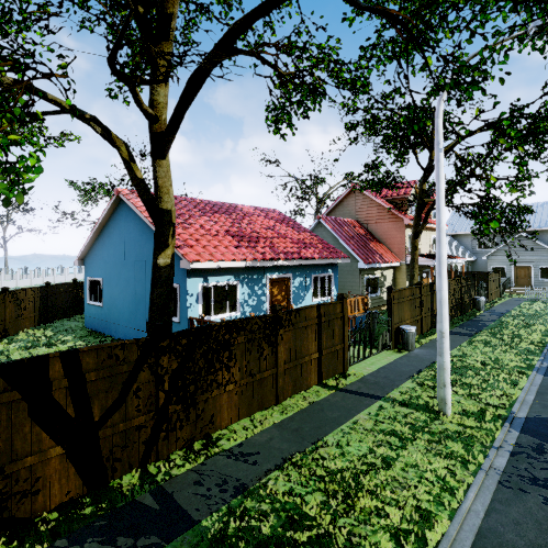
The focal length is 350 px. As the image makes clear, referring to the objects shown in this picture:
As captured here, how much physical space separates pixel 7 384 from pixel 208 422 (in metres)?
3.95

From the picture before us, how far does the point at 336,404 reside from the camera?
957 cm

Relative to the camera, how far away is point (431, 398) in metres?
9.87

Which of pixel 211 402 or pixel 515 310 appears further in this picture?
pixel 515 310

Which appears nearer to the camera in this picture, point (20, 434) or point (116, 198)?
point (20, 434)

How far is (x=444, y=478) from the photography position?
6.52 metres

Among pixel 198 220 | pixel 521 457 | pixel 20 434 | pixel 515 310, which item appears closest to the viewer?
pixel 20 434

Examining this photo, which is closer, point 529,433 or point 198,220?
point 529,433

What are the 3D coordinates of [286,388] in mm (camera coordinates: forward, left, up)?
(9811, -340, -3076)

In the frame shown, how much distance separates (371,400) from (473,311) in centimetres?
1750

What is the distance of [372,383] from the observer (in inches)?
434

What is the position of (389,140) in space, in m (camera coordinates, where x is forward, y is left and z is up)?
(17.26, -5.84, 6.82)

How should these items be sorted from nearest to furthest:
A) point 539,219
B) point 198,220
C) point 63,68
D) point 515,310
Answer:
1. point 63,68
2. point 198,220
3. point 515,310
4. point 539,219

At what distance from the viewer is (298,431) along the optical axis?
26.9ft

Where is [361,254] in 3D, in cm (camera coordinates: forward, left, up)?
(2269, -572, 136)

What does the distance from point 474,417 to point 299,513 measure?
549 centimetres

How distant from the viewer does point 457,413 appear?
9102 millimetres

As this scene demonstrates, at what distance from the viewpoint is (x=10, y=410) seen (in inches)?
209

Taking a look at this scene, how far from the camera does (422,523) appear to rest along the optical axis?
17.9 feet

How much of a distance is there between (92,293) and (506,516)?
743 inches

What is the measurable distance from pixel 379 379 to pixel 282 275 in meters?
6.81

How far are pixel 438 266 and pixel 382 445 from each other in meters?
4.37

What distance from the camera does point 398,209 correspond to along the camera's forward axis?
25534mm
